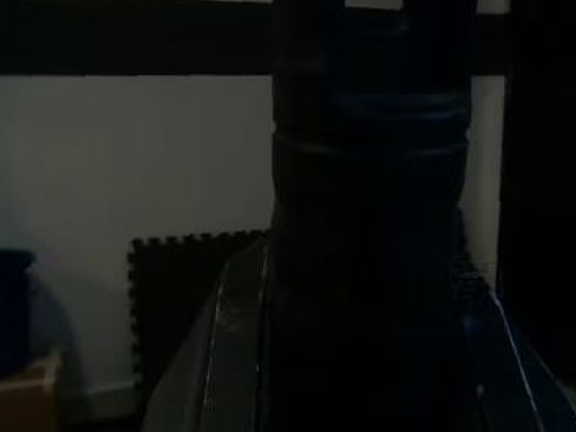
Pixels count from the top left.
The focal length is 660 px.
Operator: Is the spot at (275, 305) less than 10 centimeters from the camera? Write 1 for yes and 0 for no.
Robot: 1
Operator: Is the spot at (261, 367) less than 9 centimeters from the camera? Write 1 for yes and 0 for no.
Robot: 1
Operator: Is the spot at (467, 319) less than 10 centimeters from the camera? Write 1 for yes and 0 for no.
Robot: 1
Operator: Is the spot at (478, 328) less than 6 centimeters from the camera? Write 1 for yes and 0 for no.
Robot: 0
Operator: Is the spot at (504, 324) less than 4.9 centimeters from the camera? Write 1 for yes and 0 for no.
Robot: 0
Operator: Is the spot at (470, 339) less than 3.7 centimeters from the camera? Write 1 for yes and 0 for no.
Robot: 0
